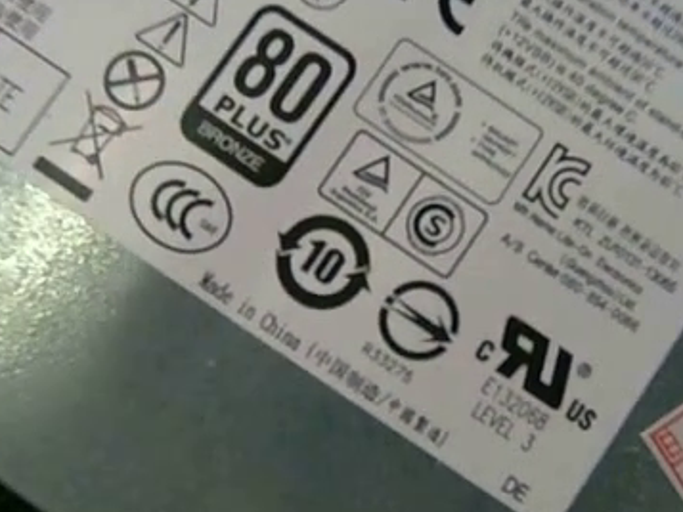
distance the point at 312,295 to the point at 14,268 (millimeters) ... 22
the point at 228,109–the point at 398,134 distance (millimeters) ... 13
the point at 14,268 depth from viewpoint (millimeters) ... 56
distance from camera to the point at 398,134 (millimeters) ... 57
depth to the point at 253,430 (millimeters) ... 55
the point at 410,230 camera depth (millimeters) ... 56
